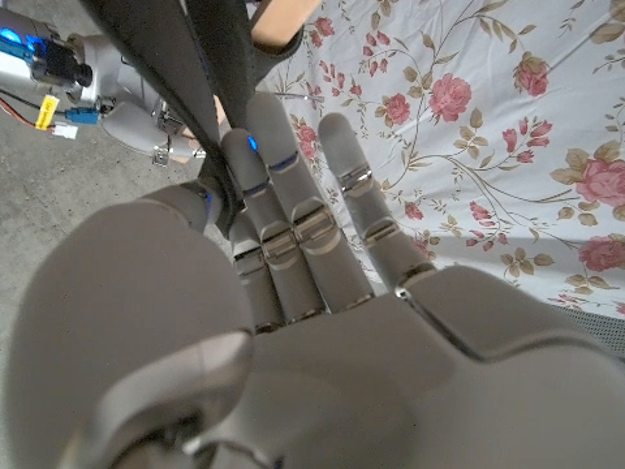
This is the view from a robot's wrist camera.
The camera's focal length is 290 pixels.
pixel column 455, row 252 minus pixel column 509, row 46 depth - 23.7 centimeters
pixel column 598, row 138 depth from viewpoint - 39.6 centimeters
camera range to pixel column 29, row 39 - 21.1 centimeters
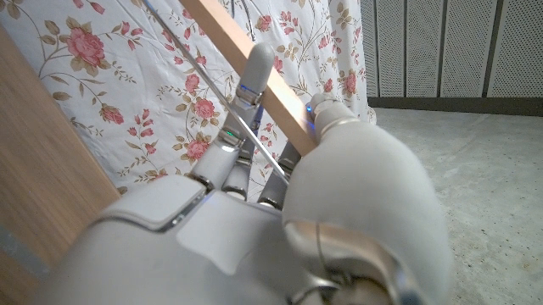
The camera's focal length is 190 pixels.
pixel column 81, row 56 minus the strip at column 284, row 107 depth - 26.5 centimeters
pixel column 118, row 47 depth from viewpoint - 40.2 centimeters
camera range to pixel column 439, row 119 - 107.3 centimeters
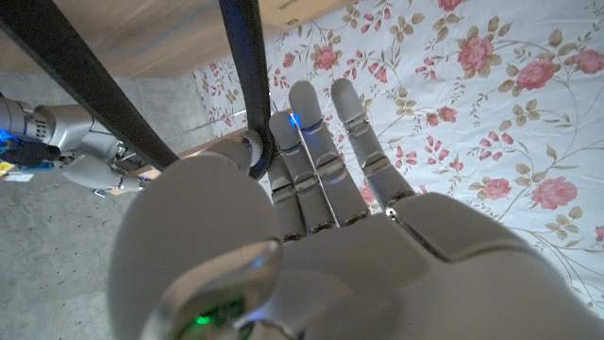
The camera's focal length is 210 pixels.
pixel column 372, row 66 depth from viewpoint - 54.2 centimeters
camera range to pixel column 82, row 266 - 61.6 centimeters
